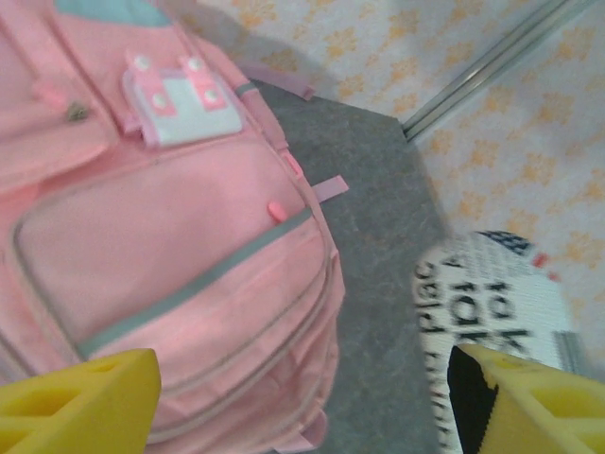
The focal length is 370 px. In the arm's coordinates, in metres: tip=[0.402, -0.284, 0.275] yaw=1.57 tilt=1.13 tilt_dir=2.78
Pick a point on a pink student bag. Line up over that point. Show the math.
Pink student bag: at (164, 229)
Where the gripper would land: (139, 415)
Error right in the picture ≈ -0.008 m, after correcting for the viewing angle (in raw pixels, the point is right of the landing spot)
Error up in the picture ≈ 0.115 m
Picture right, in the arm's axes = (cos(yaw), sin(yaw)) = (cos(1.57), sin(1.57)) = (0.001, 1.000)
Picture up, in the arm's axes = (-sin(yaw), cos(yaw)) = (-1.000, 0.001)
Move = error right · picture right + error up · picture up = -0.008 · (0.001, 1.000) + 0.115 · (-1.000, 0.001) = (-0.115, -0.008) m
Target = tip + move = (0.402, -0.284) + (-0.115, -0.008) = (0.287, -0.292) m
Distance to move = √((-0.115)² + (-0.008)²) = 0.115 m
Lined up already (within 0.02 m)? 0.115 ≥ 0.02, so no
